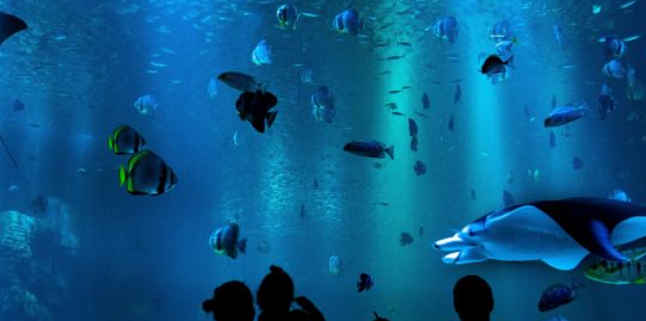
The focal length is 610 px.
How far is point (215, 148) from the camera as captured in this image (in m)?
27.3

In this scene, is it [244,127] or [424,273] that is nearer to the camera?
[244,127]

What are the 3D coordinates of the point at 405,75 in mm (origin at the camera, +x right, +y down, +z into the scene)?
(2504, -2561, 18590)

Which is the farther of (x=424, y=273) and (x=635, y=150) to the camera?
(x=424, y=273)

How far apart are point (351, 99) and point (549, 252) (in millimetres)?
17258

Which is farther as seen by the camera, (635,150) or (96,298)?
(96,298)

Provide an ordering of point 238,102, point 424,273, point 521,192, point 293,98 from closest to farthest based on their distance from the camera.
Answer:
point 238,102 < point 293,98 < point 521,192 < point 424,273

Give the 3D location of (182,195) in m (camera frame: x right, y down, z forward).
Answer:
(-7.75, 1.93, 33.58)

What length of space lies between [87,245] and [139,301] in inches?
144

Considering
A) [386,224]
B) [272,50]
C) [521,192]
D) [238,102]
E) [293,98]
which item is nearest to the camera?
[238,102]

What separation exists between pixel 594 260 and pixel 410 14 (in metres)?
9.85

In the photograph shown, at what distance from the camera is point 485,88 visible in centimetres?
1970

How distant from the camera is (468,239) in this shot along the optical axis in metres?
3.31

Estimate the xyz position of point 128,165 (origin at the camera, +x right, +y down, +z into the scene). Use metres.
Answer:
(-1.76, 0.05, 5.54)

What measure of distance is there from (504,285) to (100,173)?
106ft

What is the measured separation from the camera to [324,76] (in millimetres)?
18816

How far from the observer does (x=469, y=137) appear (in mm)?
24080

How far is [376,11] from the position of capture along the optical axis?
49.1ft

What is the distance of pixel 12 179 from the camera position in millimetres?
31707

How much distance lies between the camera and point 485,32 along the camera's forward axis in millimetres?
16294

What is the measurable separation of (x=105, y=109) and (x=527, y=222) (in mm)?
22093

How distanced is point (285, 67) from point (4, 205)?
20.1m

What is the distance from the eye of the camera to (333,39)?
647 inches
